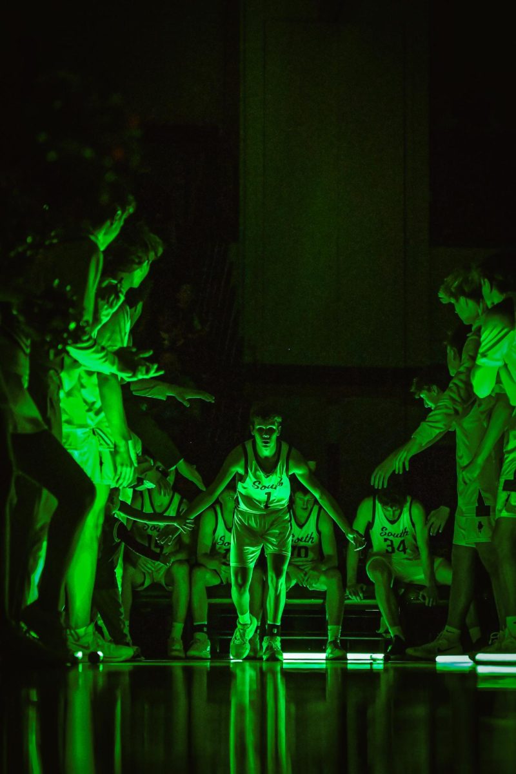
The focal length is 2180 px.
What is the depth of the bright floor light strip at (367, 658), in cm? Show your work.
Endpoints: (346, 657), (383, 657)
True size ≈ 25.6 cm
Apparent size = 383 - 346 = 37 px
Distance = focal length * true size / apparent size = 2180 * 25.6 / 37 = 1508.3 cm
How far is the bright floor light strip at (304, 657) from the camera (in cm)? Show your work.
Endpoints: (283, 657), (325, 657)
True size ≈ 30.3 cm
Apparent size = 325 - 283 = 42 px
Distance = focal length * true size / apparent size = 2180 * 30.3 / 42 = 1572.7 cm
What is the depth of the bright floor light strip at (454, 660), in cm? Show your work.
Endpoints: (435, 660), (472, 660)
True size ≈ 20.3 cm
Apparent size = 472 - 435 = 37 px
Distance = focal length * true size / apparent size = 2180 * 20.3 / 37 = 1196.1 cm
